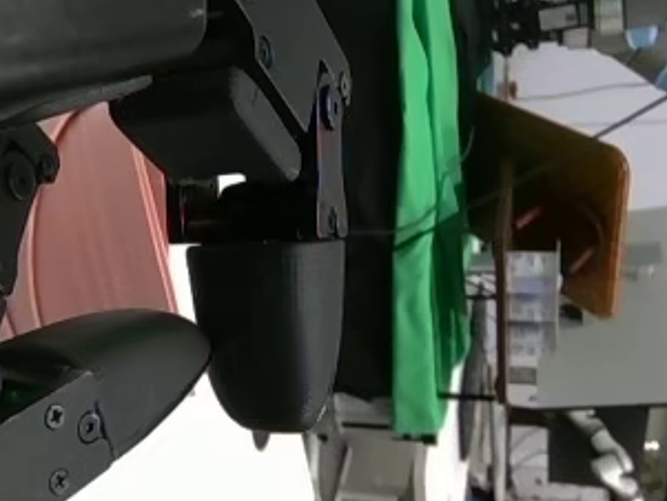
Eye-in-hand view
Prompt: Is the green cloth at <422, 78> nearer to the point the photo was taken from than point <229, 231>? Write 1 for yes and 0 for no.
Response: 0

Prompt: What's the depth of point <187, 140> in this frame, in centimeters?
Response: 12.9 cm.

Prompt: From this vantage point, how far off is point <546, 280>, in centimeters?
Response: 112.1 cm.

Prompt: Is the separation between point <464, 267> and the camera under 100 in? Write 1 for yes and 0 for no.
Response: 1

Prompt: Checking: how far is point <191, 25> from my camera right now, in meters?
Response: 0.093 m.

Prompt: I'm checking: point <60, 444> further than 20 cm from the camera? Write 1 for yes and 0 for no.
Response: 0

